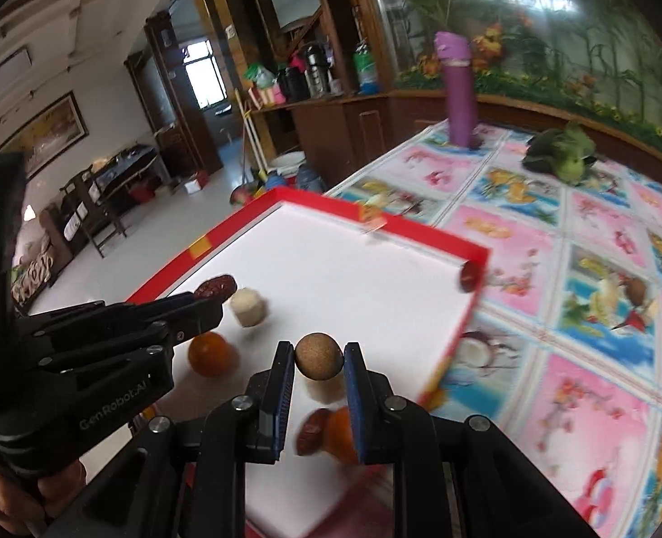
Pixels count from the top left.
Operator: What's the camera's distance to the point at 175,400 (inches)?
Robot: 6.7 inches
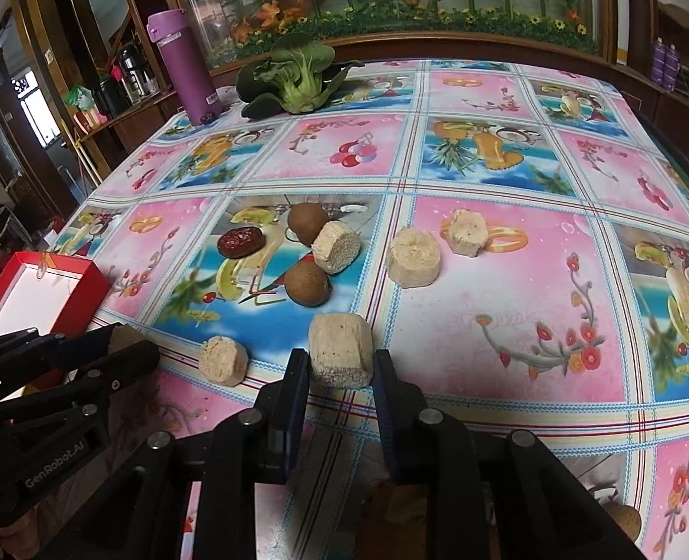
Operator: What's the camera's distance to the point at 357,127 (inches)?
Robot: 11.2 inches
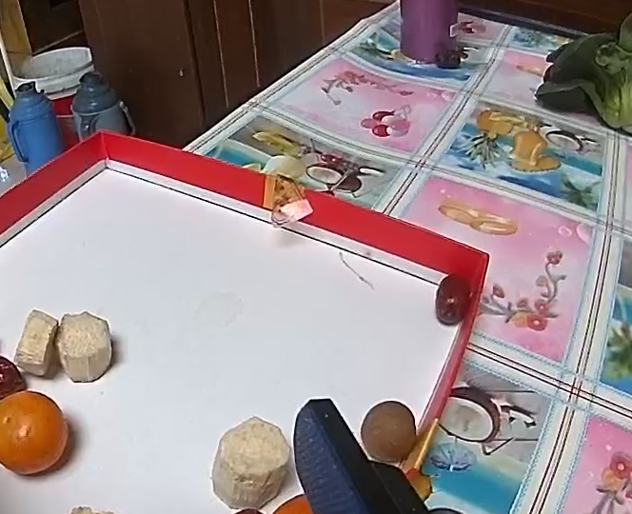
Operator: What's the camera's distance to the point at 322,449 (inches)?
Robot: 4.1 inches
